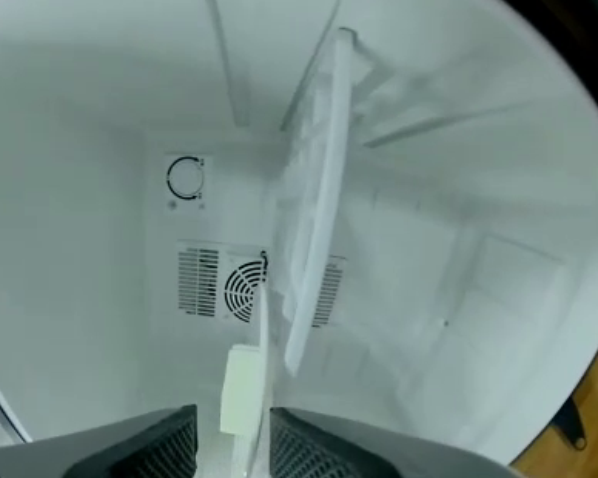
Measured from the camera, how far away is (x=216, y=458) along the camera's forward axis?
18.9 centimetres

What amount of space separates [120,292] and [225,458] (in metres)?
0.24

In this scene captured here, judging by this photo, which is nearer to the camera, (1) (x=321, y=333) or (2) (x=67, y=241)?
(2) (x=67, y=241)

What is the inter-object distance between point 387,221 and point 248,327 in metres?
0.22

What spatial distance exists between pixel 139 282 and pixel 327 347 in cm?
27.1

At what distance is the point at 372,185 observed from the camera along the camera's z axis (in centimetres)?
28.9

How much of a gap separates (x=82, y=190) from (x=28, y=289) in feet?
0.32

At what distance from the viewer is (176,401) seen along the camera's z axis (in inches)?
9.70

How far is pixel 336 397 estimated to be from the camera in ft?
1.07

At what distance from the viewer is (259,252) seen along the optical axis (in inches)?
10.37

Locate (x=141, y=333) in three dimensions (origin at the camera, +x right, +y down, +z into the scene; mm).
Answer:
(-202, 121, 236)

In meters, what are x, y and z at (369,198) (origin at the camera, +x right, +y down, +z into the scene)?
(0.083, -0.049, 0.290)

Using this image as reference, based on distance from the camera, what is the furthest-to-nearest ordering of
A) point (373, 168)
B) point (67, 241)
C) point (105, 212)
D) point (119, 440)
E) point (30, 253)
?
point (373, 168)
point (105, 212)
point (67, 241)
point (30, 253)
point (119, 440)

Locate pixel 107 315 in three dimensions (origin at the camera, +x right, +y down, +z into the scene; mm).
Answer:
(-194, 73, 174)

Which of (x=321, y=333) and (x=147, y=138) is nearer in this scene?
(x=147, y=138)

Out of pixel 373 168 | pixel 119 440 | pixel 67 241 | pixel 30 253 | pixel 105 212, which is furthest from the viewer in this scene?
pixel 373 168

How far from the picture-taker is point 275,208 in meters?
0.26

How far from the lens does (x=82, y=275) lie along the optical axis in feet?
0.47

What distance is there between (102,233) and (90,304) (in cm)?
7.2

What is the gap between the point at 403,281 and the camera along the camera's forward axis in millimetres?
319

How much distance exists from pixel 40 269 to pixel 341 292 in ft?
1.04

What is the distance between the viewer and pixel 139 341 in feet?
0.76

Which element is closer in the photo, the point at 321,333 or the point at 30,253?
the point at 30,253
